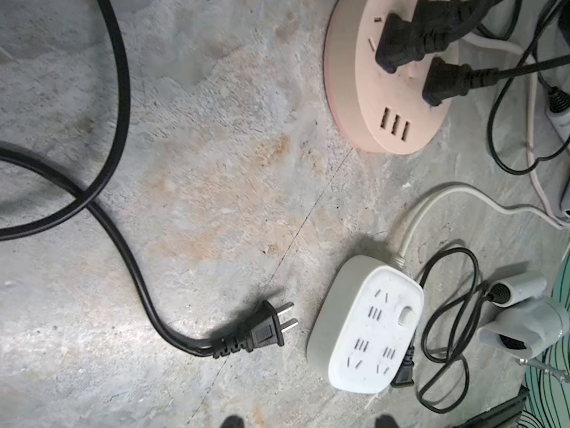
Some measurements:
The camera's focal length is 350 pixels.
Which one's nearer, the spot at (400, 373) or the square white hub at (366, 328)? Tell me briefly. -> That's the square white hub at (366, 328).
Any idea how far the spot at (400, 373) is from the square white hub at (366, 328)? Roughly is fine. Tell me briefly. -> The distance is about 11 cm.
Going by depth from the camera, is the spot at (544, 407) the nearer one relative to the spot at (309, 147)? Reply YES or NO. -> NO.
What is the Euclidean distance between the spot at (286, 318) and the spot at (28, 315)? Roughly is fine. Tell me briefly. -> The distance is about 15 cm.
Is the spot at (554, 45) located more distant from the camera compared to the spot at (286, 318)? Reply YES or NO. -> YES.
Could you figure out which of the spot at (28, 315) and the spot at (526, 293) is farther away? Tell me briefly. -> The spot at (526, 293) lies farther out.
